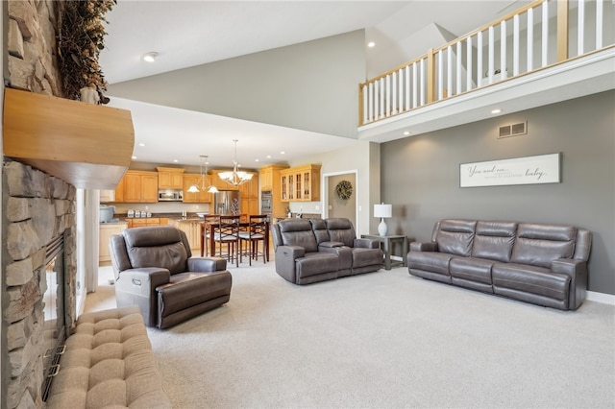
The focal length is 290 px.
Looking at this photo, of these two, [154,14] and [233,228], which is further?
[233,228]

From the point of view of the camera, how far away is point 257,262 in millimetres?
6277

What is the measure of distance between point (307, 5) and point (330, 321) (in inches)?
158

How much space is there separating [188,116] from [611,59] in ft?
17.2

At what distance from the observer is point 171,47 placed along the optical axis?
3.29 m

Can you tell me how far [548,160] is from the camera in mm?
4246

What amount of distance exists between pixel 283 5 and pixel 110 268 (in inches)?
221

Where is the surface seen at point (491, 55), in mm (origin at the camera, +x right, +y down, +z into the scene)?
(2579, -2094, 4090)

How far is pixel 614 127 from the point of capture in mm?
3699

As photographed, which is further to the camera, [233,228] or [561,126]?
[233,228]

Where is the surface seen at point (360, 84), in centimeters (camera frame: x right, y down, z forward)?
(115, -260, 628)

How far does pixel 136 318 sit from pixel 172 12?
2572mm

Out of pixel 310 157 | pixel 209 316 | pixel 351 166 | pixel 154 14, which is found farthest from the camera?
pixel 310 157

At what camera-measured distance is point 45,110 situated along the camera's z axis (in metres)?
0.92

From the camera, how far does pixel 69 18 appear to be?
4.72 ft

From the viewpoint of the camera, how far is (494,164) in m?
4.82

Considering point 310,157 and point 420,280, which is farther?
point 310,157

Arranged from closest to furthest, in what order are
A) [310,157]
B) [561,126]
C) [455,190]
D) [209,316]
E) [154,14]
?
[154,14] → [209,316] → [561,126] → [455,190] → [310,157]

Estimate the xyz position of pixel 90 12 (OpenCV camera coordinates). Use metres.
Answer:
(-1.09, -0.96, 1.46)

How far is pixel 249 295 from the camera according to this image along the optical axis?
400 cm

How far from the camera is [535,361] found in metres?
2.33

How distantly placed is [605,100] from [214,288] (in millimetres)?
5396

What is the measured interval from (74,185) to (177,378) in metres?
1.51
